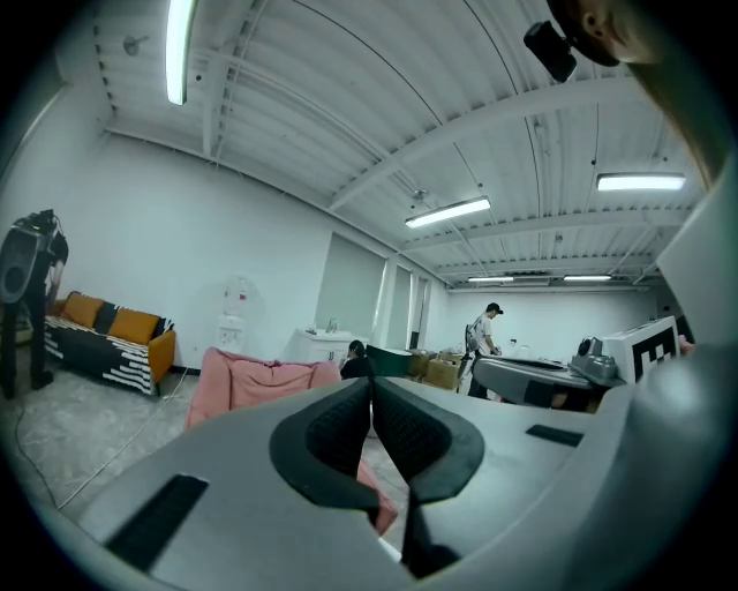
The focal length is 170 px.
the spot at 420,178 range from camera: 2.1 metres
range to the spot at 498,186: 1.9 metres
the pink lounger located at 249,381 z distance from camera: 0.7 metres
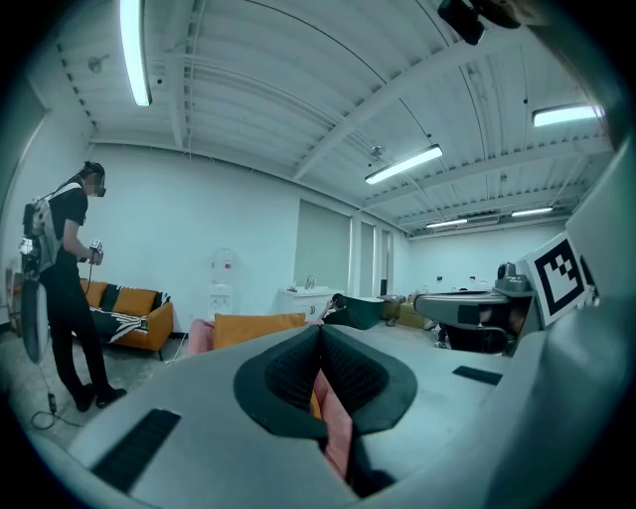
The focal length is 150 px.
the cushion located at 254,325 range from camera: 0.5 metres
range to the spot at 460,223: 3.9 metres
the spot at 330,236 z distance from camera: 3.6 metres
